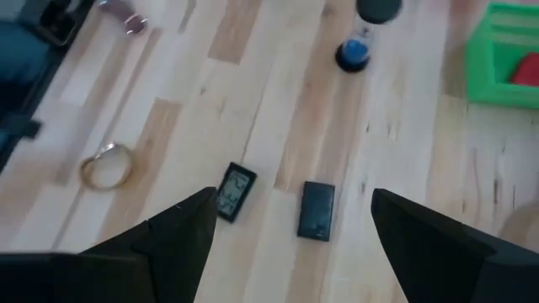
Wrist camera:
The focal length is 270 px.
Question: To centre the hourglass-like cylinder at x=358, y=42 in view, should the wrist camera pan left or right?
Answer: right

Question: Moving sideways, through which edge could the hourglass-like cylinder at x=358, y=42 leave the frame only after the longer trip: right or left?
Answer: left

